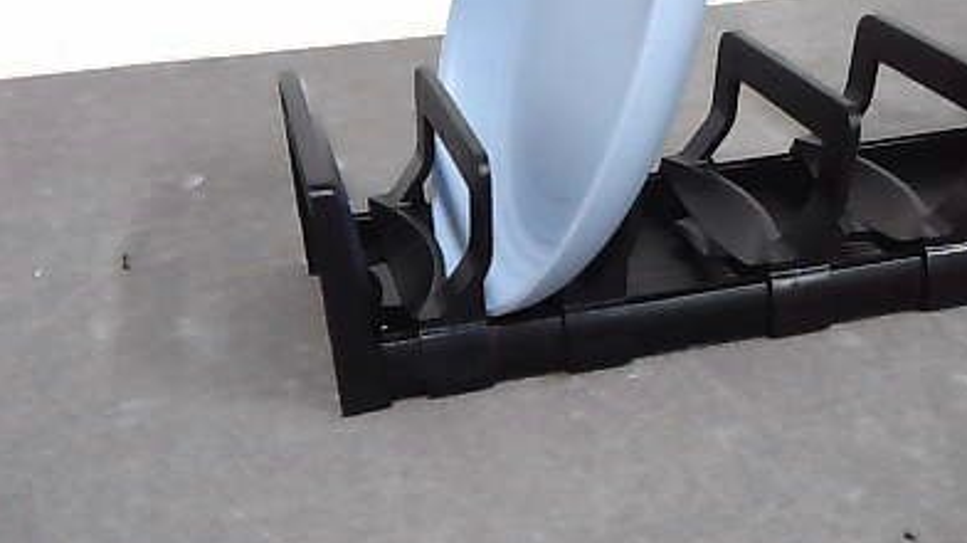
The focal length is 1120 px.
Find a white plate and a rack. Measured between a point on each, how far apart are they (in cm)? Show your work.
White plate: at (573, 25), depth ≈ 40.2 cm
Rack: at (815, 235), depth ≈ 39.8 cm
Difference across the image ≈ 11.4 cm
Depth difference = 40.2 - 39.8 = 0.4 cm
Distance = √(difference across the image² + depth difference²) = √(11.4² + 0.4²) = 11.4 cm
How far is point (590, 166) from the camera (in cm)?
36.6
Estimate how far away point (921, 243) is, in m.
0.412
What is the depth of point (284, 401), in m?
0.377
